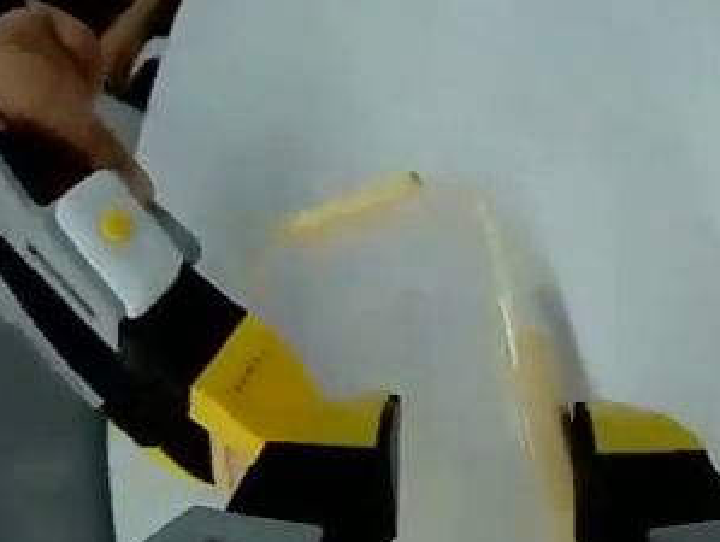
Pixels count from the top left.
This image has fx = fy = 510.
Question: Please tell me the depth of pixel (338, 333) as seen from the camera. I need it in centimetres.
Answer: 24.5 cm

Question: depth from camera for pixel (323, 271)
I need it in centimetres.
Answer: 26.2 cm

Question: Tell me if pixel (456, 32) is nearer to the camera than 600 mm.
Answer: Yes

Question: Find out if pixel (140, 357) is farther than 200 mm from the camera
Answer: No

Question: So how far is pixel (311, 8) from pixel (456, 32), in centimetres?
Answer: 14.8 cm

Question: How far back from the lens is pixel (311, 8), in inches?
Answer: 14.3 in

